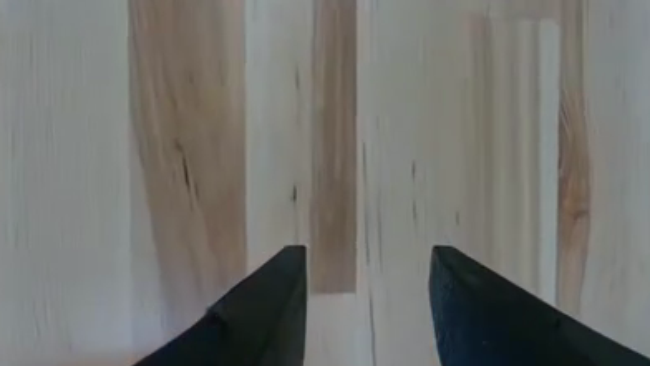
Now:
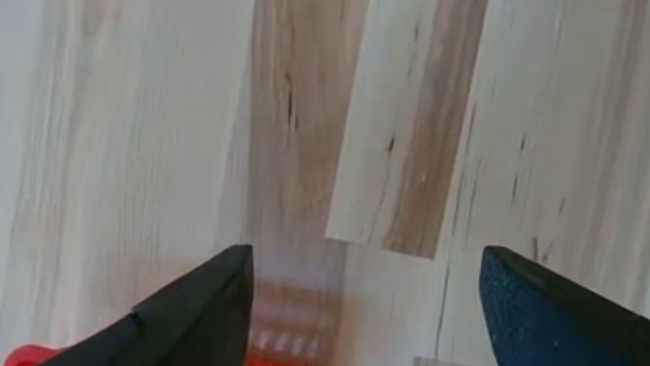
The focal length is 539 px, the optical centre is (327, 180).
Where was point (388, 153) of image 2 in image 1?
[293, 202]
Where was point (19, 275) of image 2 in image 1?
out of view
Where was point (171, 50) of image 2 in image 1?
[44, 140]
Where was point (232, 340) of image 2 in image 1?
on the gripper
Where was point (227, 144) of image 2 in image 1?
[127, 226]
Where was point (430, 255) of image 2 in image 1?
[351, 289]
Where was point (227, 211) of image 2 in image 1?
[141, 294]
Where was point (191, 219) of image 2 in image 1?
[103, 311]
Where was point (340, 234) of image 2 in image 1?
hidden
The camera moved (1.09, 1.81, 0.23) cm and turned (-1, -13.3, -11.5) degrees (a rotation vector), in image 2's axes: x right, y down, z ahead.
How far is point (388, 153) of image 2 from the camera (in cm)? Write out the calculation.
Match in image 1: (293, 202)
Lens distortion: small
Corrected for the turn = (293, 202) rotated by (1, 13.3, 11.5) degrees = (415, 198)
Shift in y = 198 - 153 = 45 px
Pixels from centre = 198 - 180 = 18 px
Depth = (focal length · move down - pixels from centre · move ahead) / shift = (539 · 1.81 - 18 · 0.23) / 45 = (975.59 - 4.14) / 45 = 971.45 / 45 = 21.6 cm
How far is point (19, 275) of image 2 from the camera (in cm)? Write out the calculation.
Match in image 1: out of view, so can't triangulate
Estimated depth ≈ 23.0 cm
